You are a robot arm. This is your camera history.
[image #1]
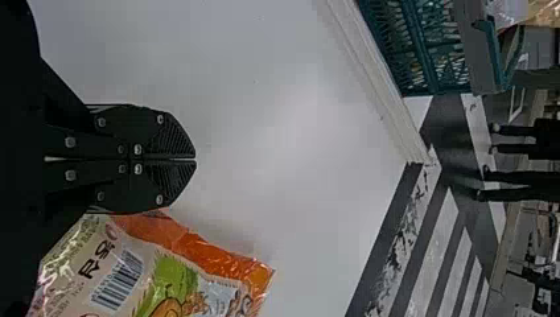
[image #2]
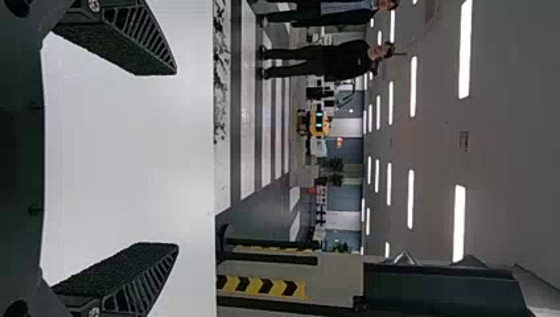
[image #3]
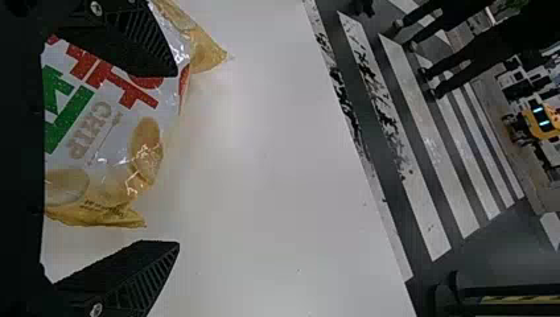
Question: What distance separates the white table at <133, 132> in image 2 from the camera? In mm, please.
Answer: 364 millimeters

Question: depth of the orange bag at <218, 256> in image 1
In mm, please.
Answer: 251 millimeters

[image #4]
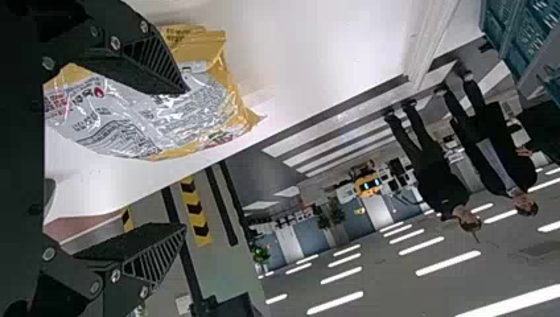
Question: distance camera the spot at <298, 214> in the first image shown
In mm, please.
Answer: 374 millimeters

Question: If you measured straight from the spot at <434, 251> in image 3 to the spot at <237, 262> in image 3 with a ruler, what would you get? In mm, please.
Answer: 2239 millimeters

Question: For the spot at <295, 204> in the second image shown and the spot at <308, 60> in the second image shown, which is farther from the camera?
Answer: the spot at <295, 204> in the second image shown

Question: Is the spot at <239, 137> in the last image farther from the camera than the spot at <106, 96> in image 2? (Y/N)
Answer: Y

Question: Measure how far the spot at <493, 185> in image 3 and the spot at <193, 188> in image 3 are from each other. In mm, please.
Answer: 4506 millimeters

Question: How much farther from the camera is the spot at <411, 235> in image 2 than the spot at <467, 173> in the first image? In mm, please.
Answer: 2602 millimeters

